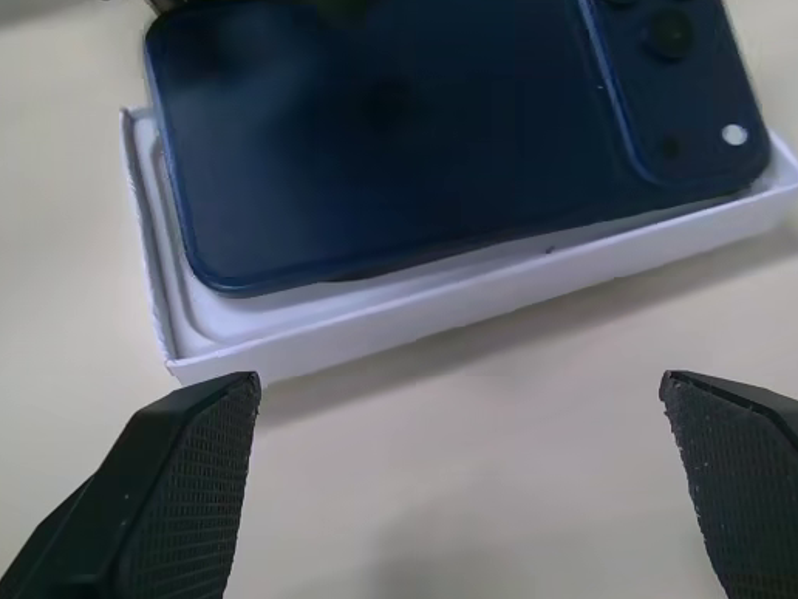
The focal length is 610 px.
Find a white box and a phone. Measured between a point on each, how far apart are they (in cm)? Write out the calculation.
White box: pixel (308, 328), depth ≈ 14.0 cm
Phone: pixel (401, 123), depth ≈ 15.3 cm
Gap across the image ≈ 5.6 cm
Depth gap = 15.3 - 14.0 = 1.3 cm
Distance = sqrt(gap across the image^2 + depth gap^2) = sqrt(5.6^2 + 1.3^2) = 5.7 cm
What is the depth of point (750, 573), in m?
0.08
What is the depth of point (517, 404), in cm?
15.3
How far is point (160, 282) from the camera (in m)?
0.15
